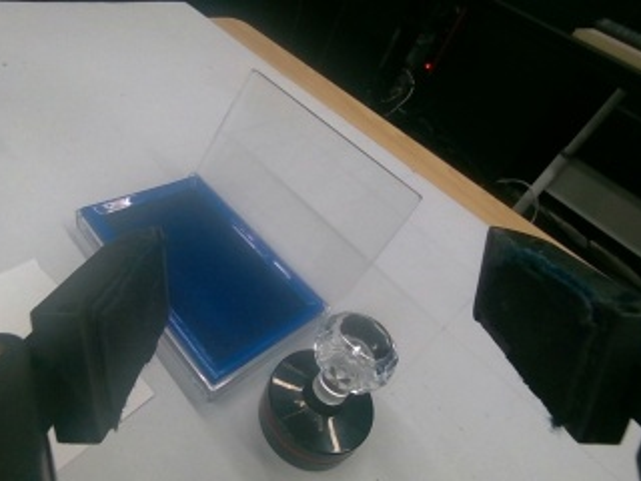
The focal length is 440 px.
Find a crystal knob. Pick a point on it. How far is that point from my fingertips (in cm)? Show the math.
Where the fingertips would meet: pixel (322, 265), depth ≈ 11.2 cm
Crystal knob: pixel (355, 345), depth ≈ 17.0 cm
Forward = object depth - fingertip depth = 17.0 - 11.2 = 5.8 cm
Right of the fingertips ≈ 1.8 cm
Down from the fingertips ≈ 3.5 cm
Total distance = √(forward² + right² + down²) = √(5.8² + 1.8² + 3.5²) = 7.0 cm
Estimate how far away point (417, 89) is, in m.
1.904
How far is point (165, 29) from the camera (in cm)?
50.5
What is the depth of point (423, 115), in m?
1.940
